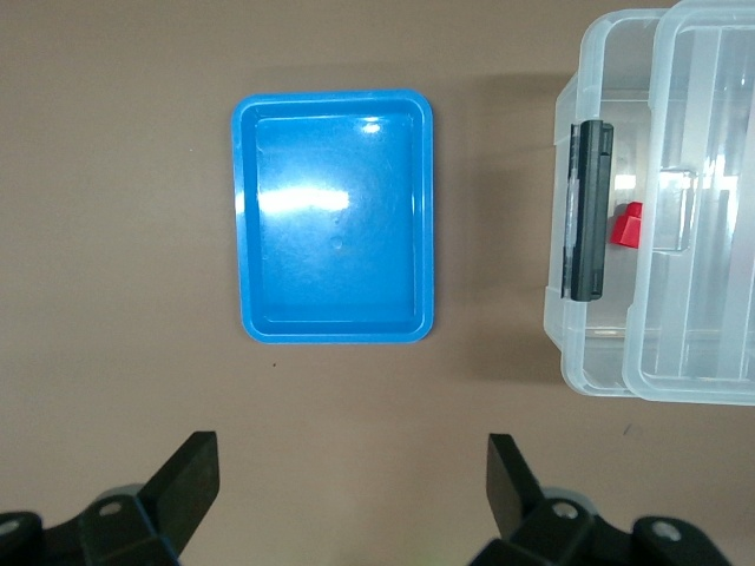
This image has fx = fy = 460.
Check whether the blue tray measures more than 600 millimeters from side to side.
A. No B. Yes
A. No
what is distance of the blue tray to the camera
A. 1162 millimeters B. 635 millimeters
B. 635 millimeters
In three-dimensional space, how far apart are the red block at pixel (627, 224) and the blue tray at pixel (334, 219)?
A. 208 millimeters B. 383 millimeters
B. 383 millimeters
